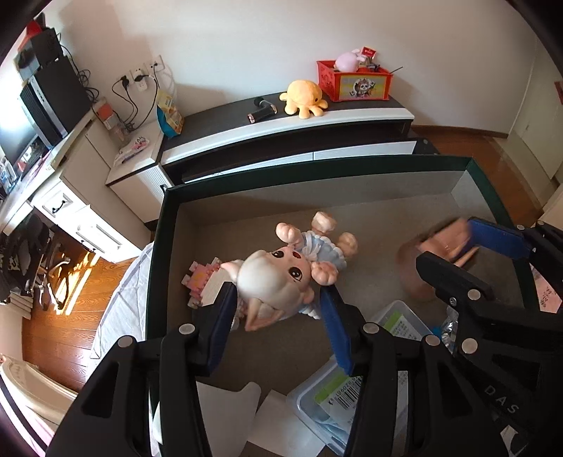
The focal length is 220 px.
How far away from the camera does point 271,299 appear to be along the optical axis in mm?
95

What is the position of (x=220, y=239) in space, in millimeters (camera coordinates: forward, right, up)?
(179, -48, -7)

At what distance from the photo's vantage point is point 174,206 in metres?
0.154

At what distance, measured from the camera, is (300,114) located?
2.624ft

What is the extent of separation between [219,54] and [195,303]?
1073 mm

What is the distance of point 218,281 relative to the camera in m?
0.134

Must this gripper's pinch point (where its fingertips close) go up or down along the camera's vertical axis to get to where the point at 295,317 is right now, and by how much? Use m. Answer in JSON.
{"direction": "down", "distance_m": 0.027}

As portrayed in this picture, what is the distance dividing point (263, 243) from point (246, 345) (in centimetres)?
8.2

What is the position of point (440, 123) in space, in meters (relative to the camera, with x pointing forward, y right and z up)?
(1.255, 1.367, 0.898)

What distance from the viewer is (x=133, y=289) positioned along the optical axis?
173mm

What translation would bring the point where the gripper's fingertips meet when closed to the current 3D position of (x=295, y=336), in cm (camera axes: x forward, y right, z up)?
(0.8, 1.4, -3.9)

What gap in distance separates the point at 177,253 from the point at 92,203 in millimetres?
862

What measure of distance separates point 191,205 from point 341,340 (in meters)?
0.142

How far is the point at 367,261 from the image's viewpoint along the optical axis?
0.530 ft

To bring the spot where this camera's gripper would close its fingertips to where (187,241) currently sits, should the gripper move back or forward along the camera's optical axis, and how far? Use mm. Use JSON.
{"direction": "forward", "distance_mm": 33}

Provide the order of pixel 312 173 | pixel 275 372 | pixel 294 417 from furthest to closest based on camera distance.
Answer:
pixel 312 173
pixel 275 372
pixel 294 417

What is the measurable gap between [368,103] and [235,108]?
64.5cm

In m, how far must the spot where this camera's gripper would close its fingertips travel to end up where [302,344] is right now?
0.048

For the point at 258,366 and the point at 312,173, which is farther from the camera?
the point at 312,173

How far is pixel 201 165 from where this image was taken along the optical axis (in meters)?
0.867

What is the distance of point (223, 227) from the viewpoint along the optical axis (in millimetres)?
183

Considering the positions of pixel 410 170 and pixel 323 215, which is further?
pixel 410 170

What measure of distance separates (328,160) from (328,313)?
103 millimetres

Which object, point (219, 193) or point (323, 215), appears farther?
point (219, 193)

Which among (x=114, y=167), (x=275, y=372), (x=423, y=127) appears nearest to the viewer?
(x=275, y=372)

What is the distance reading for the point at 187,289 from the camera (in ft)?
0.491

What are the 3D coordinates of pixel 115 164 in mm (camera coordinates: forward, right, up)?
(782, -762, 317)
